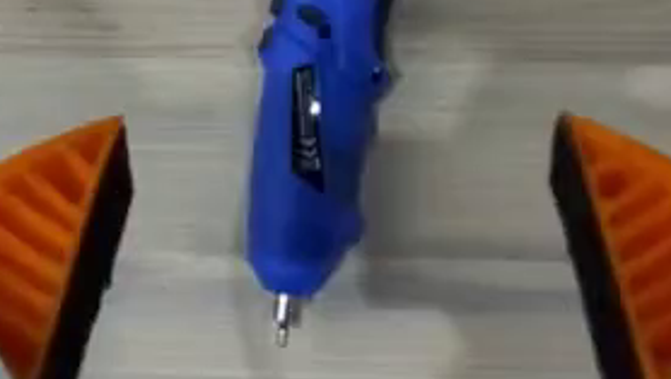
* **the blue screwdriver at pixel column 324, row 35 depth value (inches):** 13.8
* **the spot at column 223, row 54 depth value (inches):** 15.5
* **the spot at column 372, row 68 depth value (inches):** 14.1
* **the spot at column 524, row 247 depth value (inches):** 15.7
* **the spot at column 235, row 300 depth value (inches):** 16.1
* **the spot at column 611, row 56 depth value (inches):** 15.2
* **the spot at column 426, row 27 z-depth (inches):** 15.3
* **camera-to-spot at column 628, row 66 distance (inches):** 15.2
